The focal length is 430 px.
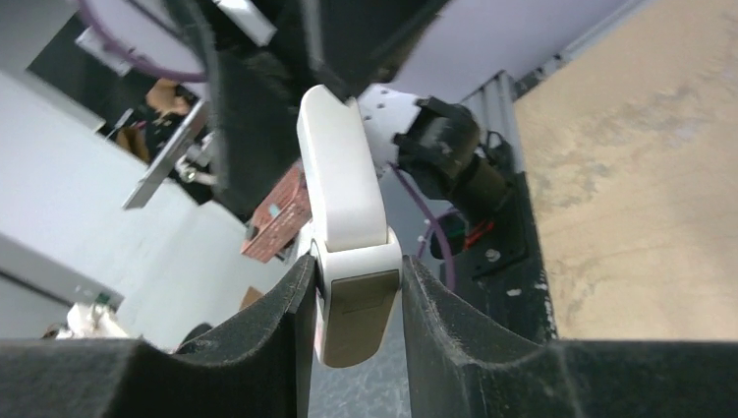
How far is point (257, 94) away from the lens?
18.3 cm

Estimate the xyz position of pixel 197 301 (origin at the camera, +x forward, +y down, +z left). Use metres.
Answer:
(2.778, 0.609, 1.134)

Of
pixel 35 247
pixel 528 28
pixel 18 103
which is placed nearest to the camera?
pixel 528 28

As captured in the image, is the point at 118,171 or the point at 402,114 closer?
the point at 402,114

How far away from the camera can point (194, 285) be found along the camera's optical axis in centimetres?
279.9

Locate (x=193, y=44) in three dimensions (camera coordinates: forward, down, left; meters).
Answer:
(0.198, -0.076, 0.082)

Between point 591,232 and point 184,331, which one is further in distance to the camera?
point 184,331

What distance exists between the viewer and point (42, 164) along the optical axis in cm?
256.1

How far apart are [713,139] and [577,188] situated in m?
0.116

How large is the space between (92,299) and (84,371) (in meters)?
3.001

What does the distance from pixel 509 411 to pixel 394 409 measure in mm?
443

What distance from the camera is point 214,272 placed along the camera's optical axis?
2.892 m

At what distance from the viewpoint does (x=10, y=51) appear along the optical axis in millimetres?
2624

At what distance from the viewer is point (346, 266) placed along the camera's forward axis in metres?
0.136

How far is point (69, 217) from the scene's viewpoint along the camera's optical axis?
2554 millimetres

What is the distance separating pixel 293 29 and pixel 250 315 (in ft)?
0.489

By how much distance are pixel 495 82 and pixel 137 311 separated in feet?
8.617

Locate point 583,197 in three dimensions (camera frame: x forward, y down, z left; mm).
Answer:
(420, -11, -211)

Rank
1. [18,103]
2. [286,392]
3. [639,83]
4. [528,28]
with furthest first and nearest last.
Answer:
1. [18,103]
2. [528,28]
3. [639,83]
4. [286,392]

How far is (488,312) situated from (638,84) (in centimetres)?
28.9

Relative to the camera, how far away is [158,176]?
1.201 m

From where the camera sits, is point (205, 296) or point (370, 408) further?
point (205, 296)

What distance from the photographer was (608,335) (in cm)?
32.1
